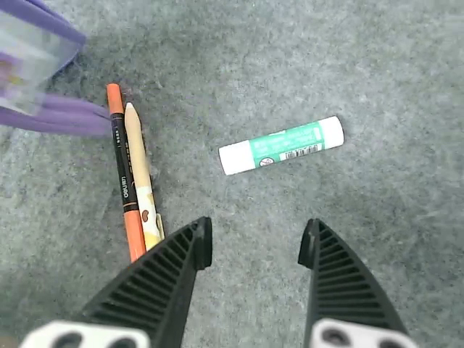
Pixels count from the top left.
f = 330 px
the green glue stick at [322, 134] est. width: 19 mm
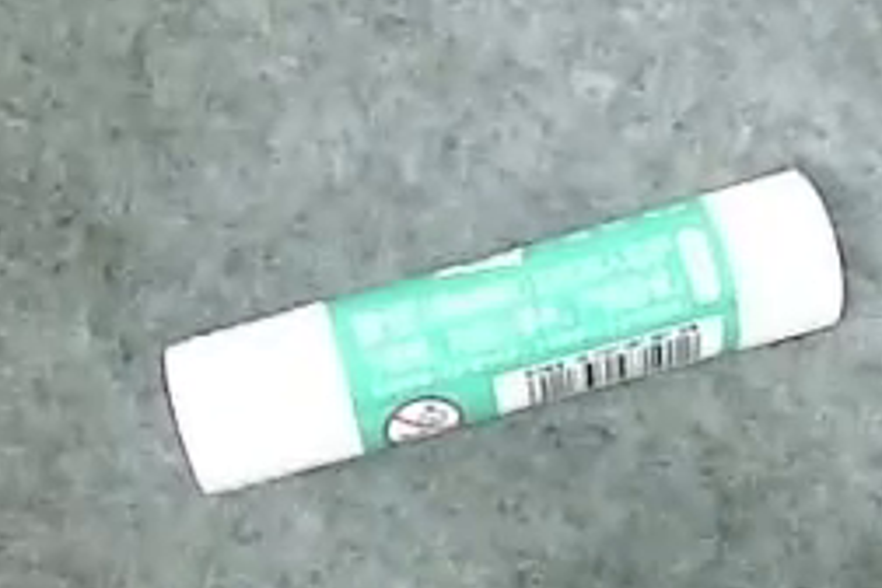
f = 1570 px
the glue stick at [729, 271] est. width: 19 mm
